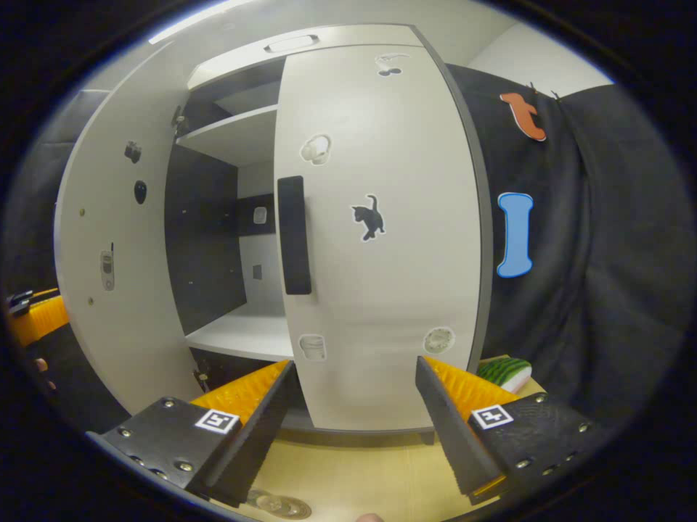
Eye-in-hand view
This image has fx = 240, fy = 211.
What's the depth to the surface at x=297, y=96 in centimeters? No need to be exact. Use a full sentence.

The distance from the camera to the surface at x=297, y=96 is 24 cm.

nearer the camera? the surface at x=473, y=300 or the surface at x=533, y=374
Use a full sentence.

Weighing the surface at x=473, y=300 against the surface at x=533, y=374 for camera distance, the nearer is the surface at x=473, y=300.

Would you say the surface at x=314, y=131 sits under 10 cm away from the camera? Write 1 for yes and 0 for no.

0

